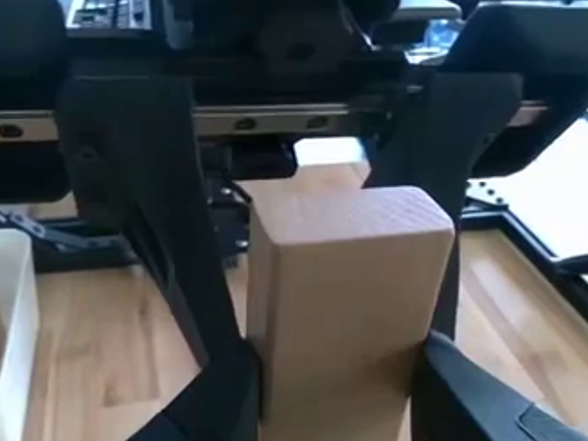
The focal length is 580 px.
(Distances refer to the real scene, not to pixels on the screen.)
* **range the spot at pixel (x=87, y=272) to the spot at pixel (x=288, y=258):** 21.1 in
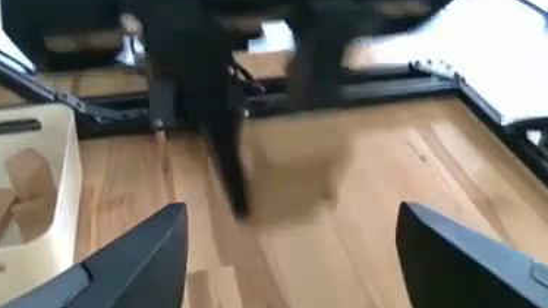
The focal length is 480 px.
* **range the spot at pixel (x=223, y=25) to the spot at pixel (x=176, y=129):** 17.0 in
